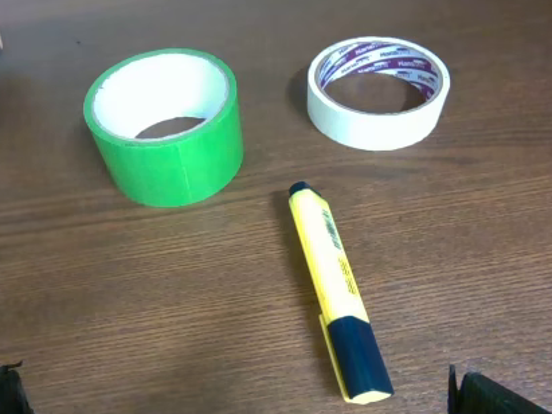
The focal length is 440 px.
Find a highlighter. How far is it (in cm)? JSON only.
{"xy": [355, 350], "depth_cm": 18.2}
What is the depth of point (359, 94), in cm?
31.4
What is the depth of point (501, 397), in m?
0.079
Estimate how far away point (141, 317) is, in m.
0.226
